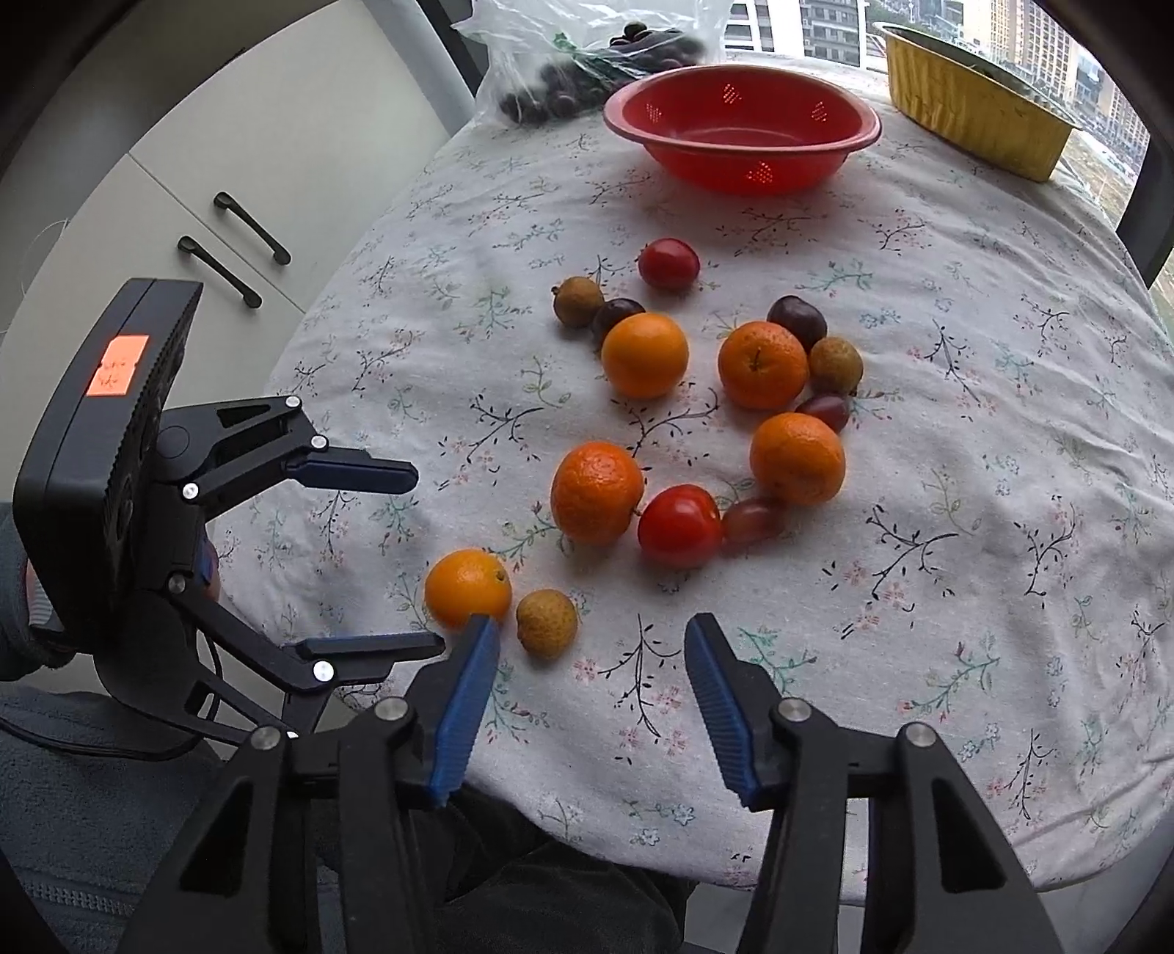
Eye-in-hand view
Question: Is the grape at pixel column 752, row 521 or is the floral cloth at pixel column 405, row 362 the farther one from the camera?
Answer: floral cloth

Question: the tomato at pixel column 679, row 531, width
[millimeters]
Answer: 31

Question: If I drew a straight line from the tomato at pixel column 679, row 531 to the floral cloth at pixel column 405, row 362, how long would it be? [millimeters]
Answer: 209

